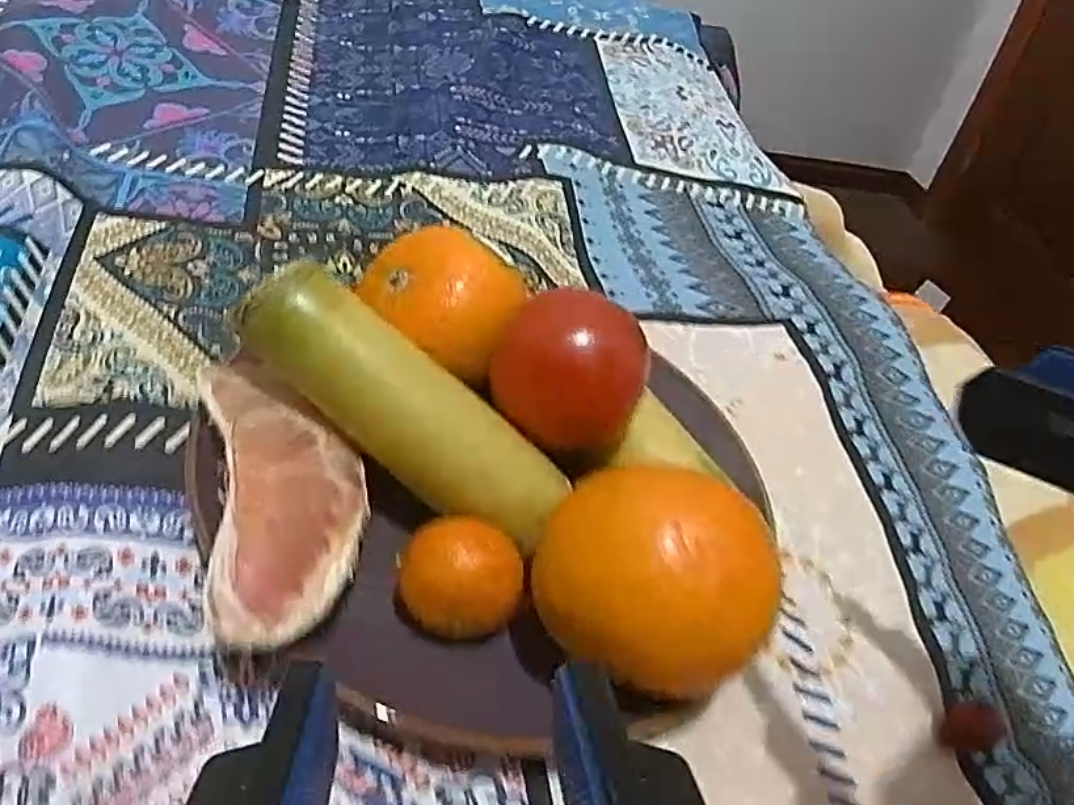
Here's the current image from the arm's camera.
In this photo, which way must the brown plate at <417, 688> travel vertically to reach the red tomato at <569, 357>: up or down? up
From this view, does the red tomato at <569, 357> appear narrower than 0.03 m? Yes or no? no
